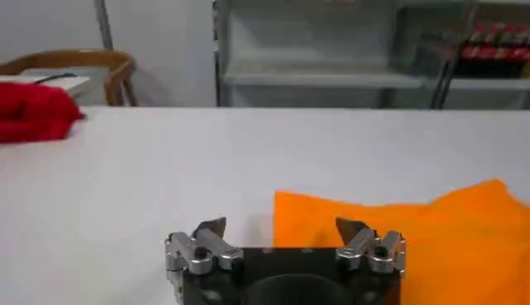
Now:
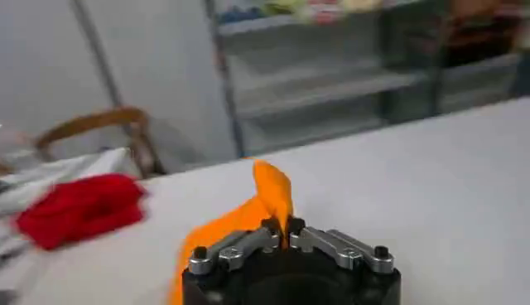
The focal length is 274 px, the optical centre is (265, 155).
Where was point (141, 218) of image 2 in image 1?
[66, 138]
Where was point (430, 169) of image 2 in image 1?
[407, 152]
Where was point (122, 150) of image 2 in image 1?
[87, 79]
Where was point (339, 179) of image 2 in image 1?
[302, 143]
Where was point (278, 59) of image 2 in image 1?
[284, 34]
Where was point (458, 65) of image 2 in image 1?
[466, 79]
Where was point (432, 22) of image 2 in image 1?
[450, 25]
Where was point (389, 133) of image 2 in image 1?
[374, 114]
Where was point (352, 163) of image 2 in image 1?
[323, 132]
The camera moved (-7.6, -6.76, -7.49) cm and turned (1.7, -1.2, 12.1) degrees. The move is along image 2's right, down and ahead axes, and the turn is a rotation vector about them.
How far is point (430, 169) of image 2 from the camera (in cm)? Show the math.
Match in image 1: (407, 152)
Lens distortion: small
Without the rotation = (407, 152) rotated by (-1.7, 1.2, -12.1) degrees = (411, 129)
Shift in y = 129 - 169 = -40 px
Pixels from centre = 129 - 155 = -26 px
Depth = (focal length * move down - pixels from centre * move ahead) / shift = (274 * (-6.76) - (-26) * (-7.49)) / (-40) = (-1852.24 - 194.74) / (-40) = -2046.98 / (-40) = 51.2 cm
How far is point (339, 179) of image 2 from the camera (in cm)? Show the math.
Match in image 1: (302, 143)
Lens distortion: small
Without the rotation = (302, 143) rotated by (-1.7, 1.2, -12.1) degrees = (305, 143)
Shift in y = 143 - 179 = -36 px
Pixels from centre = 143 - 155 = -12 px
Depth = (focal length * move down - pixels from centre * move ahead) / shift = (274 * (-6.76) - (-12) * (-7.49)) / (-36) = (-1852.24 - 89.88) / (-36) = -1942.12 / (-36) = 53.9 cm
